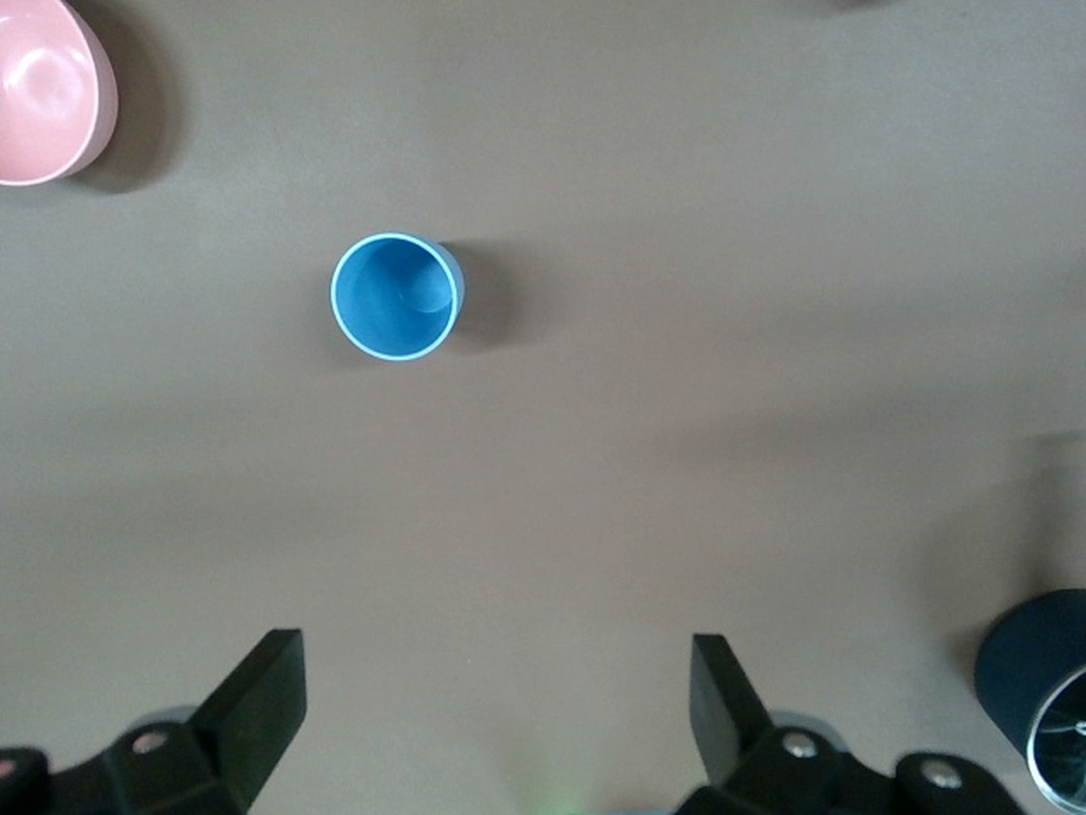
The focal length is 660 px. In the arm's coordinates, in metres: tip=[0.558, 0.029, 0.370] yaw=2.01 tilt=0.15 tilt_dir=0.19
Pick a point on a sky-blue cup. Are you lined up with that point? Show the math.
Sky-blue cup: pixel (397, 284)
Where the gripper would land: (545, 364)
Gap right in the image ≈ -0.112 m
Gap up in the image ≈ 0.065 m
Image right, in the arm's axes = (cos(yaw), sin(yaw)) = (cos(2.01), sin(2.01)) = (-0.425, 0.905)
Image up, in the arm's axes = (-sin(yaw), cos(yaw)) = (-0.905, -0.425)
Move = gap right × image right + gap up × image up = -0.112 × (-0.425, 0.905) + 0.065 × (-0.905, -0.425) = (-0.011, -0.129) m
Target = tip + move = (0.558, 0.029) + (-0.011, -0.129) = (0.547, -0.100) m
Distance to move = √((-0.011)² + (-0.129)²) = 0.129 m
Lined up (within 0.02 m)? 0.129 ≥ 0.02, so no
